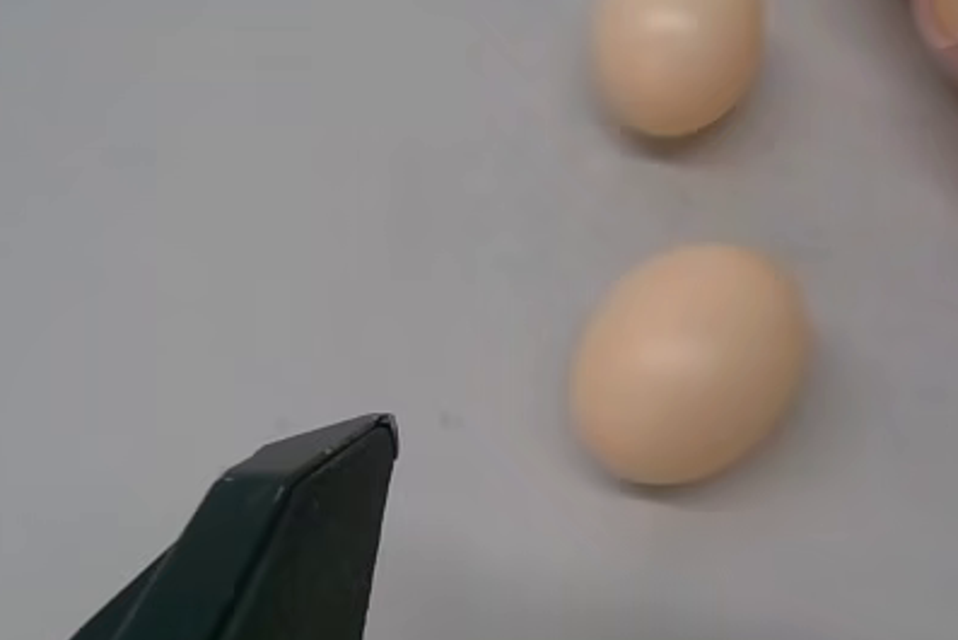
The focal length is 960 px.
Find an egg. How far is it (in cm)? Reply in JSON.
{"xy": [693, 348], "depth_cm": 15.8}
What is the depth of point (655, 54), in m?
0.20
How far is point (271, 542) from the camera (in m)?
0.07
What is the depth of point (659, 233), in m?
0.20
